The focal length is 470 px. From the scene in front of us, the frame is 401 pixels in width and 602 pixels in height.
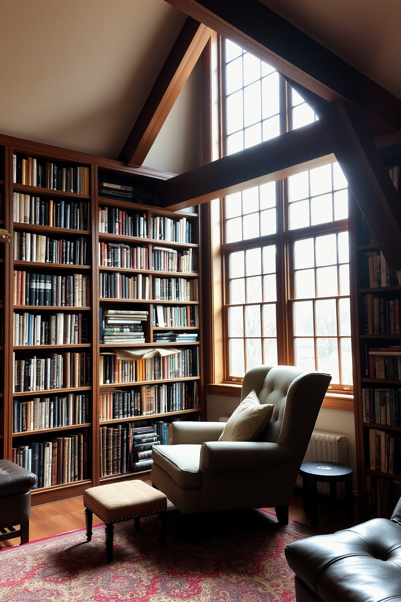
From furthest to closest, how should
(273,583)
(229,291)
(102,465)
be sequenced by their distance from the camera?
(229,291) → (102,465) → (273,583)

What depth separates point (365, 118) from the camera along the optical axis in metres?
2.74

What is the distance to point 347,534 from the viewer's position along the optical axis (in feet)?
6.44

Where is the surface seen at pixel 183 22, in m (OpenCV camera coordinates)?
(-0.14, -2.32, 3.93)

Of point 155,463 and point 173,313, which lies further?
point 173,313

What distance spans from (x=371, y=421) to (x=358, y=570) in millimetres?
1642

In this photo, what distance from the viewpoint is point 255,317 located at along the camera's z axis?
447 centimetres

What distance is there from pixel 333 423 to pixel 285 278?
127cm

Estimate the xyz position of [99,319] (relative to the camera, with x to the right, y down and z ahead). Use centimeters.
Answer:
(-88, 16, 409)

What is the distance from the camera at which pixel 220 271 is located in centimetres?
483

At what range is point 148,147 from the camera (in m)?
4.25

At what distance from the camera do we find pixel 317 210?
3963 mm

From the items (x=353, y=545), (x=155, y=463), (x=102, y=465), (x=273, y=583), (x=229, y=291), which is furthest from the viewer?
(x=229, y=291)

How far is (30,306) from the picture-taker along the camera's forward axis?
3715 millimetres

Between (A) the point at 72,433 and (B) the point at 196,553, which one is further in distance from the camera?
(A) the point at 72,433

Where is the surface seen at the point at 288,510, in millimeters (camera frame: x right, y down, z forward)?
(588, 1405, 3176)

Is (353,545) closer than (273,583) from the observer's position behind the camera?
Yes

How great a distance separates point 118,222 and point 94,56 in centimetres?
136

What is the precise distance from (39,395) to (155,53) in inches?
119

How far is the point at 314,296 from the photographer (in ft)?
13.0

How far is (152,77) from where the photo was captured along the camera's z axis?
4.12 meters

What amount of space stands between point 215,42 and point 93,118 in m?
1.73

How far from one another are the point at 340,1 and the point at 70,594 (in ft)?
10.6
